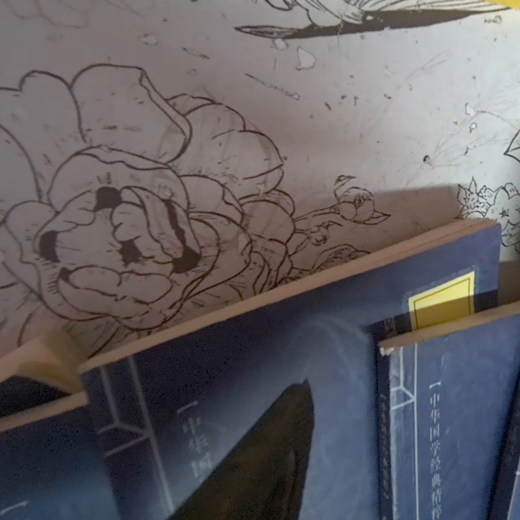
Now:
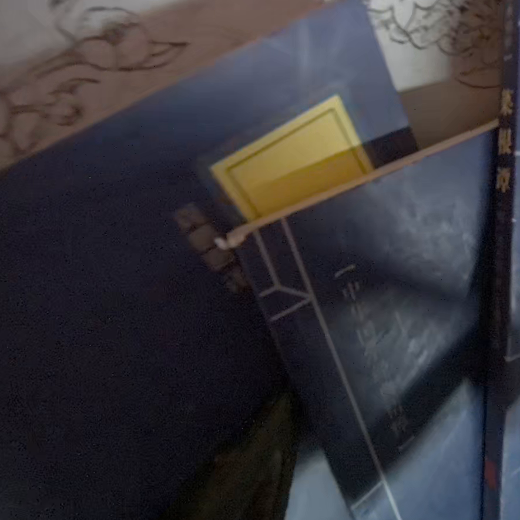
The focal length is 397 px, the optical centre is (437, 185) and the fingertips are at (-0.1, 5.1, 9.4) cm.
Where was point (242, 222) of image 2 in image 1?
[407, 330]
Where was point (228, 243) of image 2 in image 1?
[385, 352]
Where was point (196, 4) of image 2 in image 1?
[402, 196]
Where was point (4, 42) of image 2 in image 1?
[307, 194]
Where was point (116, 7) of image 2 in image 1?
[364, 189]
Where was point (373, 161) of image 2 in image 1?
[475, 308]
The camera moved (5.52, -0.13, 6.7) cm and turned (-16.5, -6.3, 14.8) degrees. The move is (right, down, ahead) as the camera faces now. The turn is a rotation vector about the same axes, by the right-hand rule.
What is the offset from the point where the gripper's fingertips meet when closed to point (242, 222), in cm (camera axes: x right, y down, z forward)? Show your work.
In image 1: (407, 330)
Lens distortion: small
Corrected for the turn = (407, 330) rotated by (16.5, 6.3, -14.8) degrees = (473, 208)
Parallax in x = 473 − 242 = 231 px
Pixels from centre = 473 − 437 = 36 px
Depth = (focal length × move right − pixels from centre × move ahead) ÷ parallax = (397 × 5.52 − 36 × 6.7) ÷ 231 = (2191.44 − 241.2) ÷ 231 = 1950.24 ÷ 231 = 8.4 cm
Right of the camera = (x − centre x) × depth ÷ focal length = (242 − 437) × 8.4 ÷ 397 = -4.1 cm
Down from the camera = (y − centre y) × depth ÷ focal length = (222 − 185) × 8.4 ÷ 397 = 0.8 cm
From the fingertips = (right, down, depth) − fingertips = (-4.1, 0.8, 8.4) − (-0.1, 5.1, 9.4) = (-4.0, -4.3, -1.0) cm
Between the fingers? no
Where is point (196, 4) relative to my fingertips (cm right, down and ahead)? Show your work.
In image 1: (402, 196)
Lens distortion: small
Corrected for the turn = (402, 196) rotated by (16.5, 6.3, -14.8) degrees = (434, 84)
Parallax in x = 434 − 196 = 238 px
Pixels from centre = 434 − 437 = -3 px
Depth = (focal length × move right − pixels from centre × move ahead) ÷ parallax = (397 × 5.52 − (-3) × 6.7) ÷ 238 = (2191.44 − (-20.1)) ÷ 238 = 2211.54 ÷ 238 = 9.3 cm
Right of the camera ≈ -5.6 cm
Down from the camera ≈ -4.0 cm
From the fingertips = (right, down, depth) − fingertips = (-5.6, -4.0, 9.3) − (-0.1, 5.1, 9.4) = (-5.5, -9.1, -0.1) cm
Between the fingers? no
